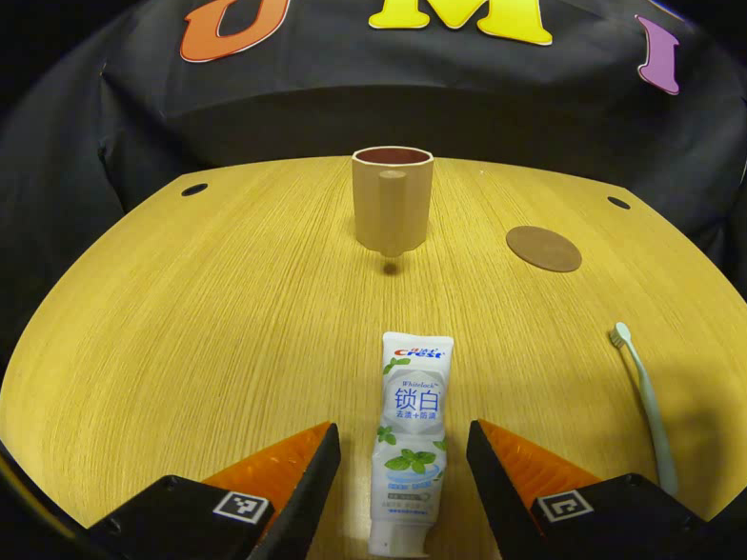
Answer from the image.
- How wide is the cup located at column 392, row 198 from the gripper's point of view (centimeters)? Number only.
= 6.9
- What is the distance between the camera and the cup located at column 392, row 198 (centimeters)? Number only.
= 22.5
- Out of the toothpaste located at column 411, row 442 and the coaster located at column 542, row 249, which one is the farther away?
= coaster
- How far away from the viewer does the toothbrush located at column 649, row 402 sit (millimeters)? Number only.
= 172
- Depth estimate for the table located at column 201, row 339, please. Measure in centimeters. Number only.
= 20.0
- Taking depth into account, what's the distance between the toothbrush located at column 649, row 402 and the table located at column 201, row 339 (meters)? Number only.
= 0.354
